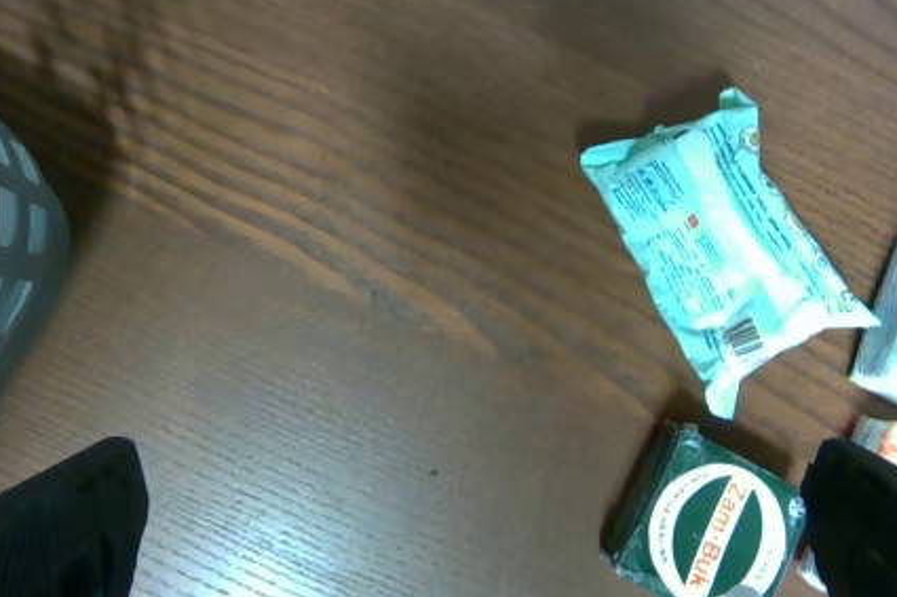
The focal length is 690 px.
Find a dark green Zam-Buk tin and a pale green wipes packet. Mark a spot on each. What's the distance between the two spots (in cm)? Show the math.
Dark green Zam-Buk tin: at (710, 517), depth: about 27.0 cm
Pale green wipes packet: at (748, 287), depth: about 27.3 cm
Offset in the image plane: about 9.2 cm
Depth offset = 27.3 - 27.0 = 0.3 cm
Straight-line distance = sqrt(offset in the image plane^2 + depth offset^2) = sqrt(9.2^2 + 0.3^2) = 9.2 cm
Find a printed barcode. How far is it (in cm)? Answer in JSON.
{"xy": [743, 334], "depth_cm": 27.2}
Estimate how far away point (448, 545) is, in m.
0.282
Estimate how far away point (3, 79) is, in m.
0.294
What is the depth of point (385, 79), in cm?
30.9
